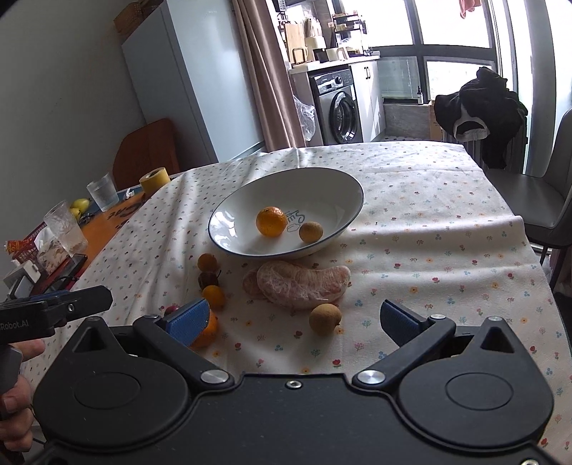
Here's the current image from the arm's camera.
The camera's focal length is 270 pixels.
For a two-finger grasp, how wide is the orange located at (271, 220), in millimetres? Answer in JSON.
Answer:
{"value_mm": 39}
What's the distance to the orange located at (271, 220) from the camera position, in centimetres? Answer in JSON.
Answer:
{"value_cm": 32.7}
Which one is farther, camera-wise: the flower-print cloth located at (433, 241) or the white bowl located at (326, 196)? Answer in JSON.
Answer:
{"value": "white bowl"}
